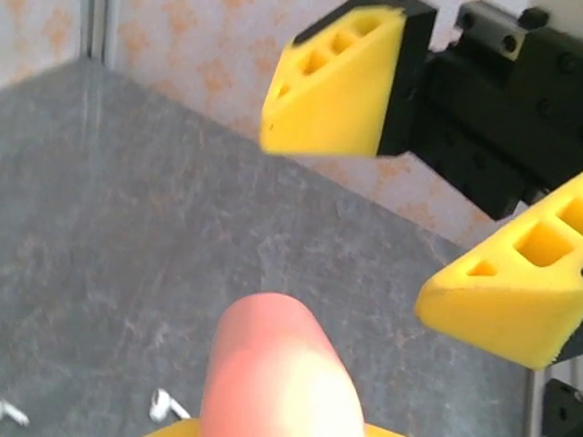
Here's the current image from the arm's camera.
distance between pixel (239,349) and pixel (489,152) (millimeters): 156
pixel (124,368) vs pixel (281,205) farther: pixel (281,205)
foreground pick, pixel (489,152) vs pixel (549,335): pixel (549,335)
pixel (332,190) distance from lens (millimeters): 711
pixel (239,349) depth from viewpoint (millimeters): 72
